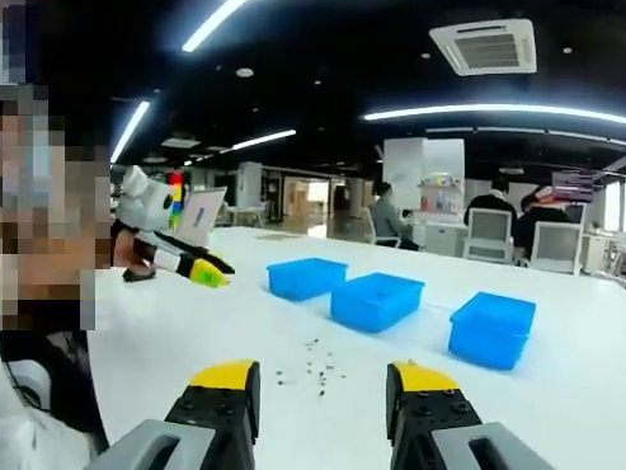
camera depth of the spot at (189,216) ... 101cm.
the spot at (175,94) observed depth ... 333cm.
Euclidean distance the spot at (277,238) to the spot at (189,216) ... 55cm.
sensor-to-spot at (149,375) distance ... 26cm.
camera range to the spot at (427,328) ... 42cm.
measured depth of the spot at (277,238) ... 146cm.
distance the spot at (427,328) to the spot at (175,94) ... 439cm.
